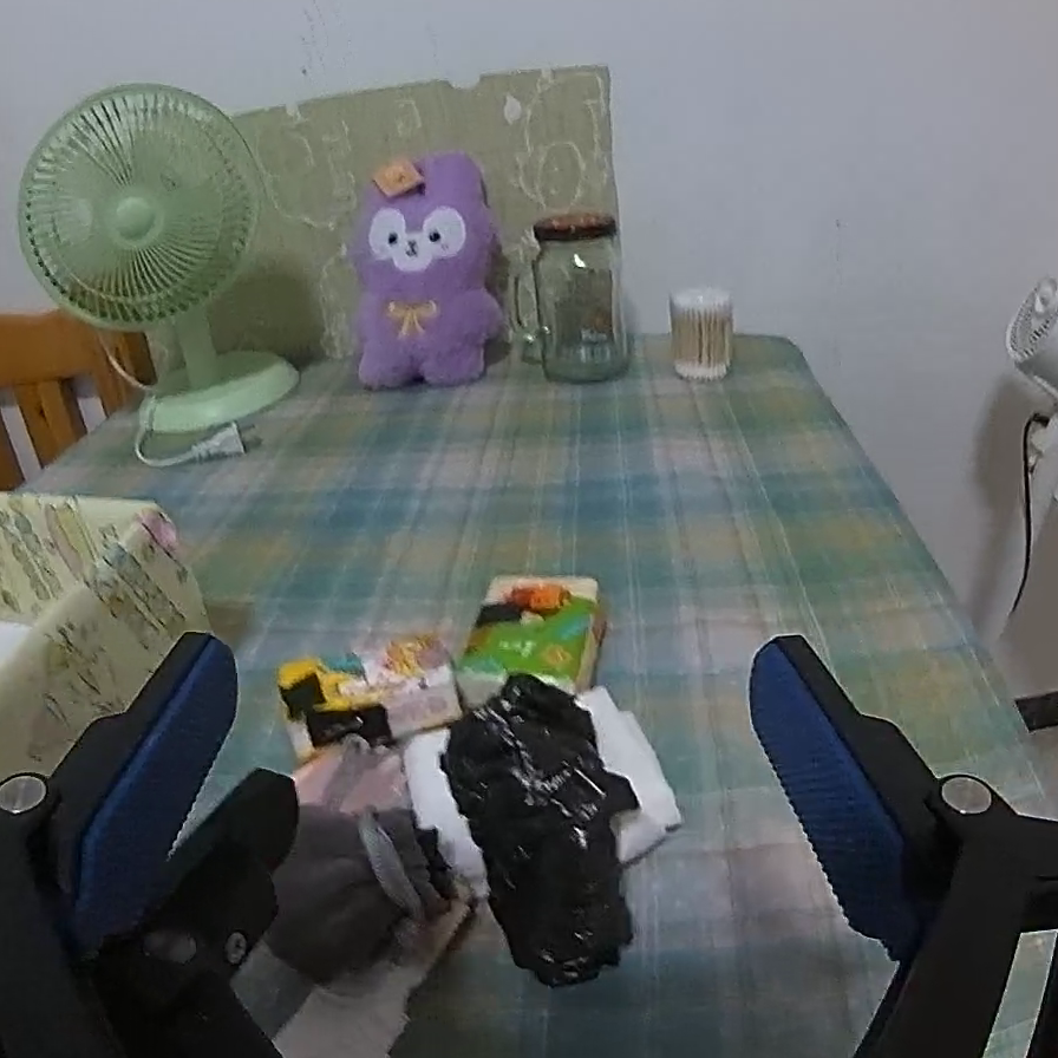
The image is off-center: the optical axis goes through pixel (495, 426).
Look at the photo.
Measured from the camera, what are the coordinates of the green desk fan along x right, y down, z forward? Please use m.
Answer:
(-0.285, -0.208, 0.516)
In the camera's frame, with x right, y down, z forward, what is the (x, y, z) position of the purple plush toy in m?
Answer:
(-0.062, -0.177, 0.637)
